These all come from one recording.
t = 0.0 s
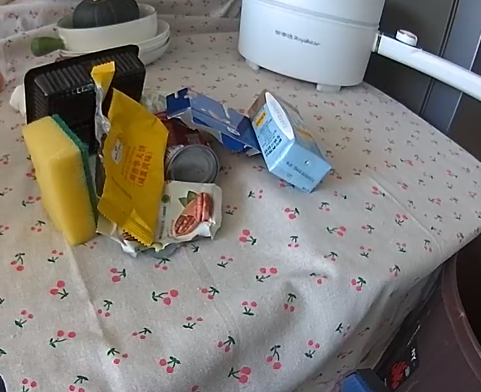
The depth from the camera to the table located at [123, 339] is 23.6 cm.
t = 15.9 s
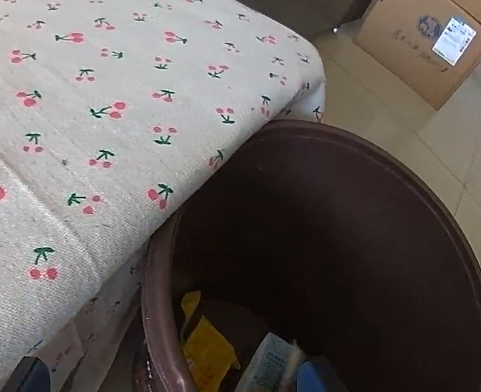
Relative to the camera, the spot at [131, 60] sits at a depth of 21.8 cm.
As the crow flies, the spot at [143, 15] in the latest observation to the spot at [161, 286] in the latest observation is 18.9 cm.
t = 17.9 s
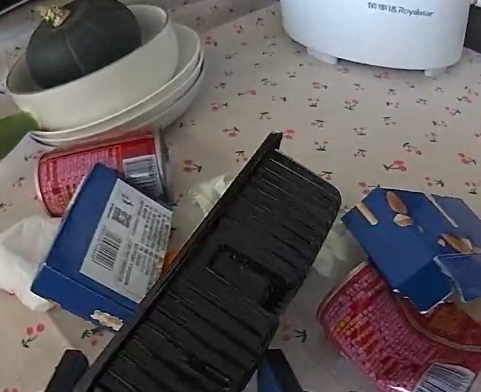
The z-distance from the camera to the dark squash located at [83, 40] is 27.5 cm.
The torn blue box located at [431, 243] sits 16.2 cm from the camera.
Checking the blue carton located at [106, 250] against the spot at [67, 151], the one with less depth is the blue carton located at [106, 250].
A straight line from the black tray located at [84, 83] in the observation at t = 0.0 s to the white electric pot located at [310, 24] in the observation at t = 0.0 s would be 35.1 cm long.
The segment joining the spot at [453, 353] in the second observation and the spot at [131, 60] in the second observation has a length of 31.5 cm.
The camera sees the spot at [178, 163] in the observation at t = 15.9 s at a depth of 18.1 cm.
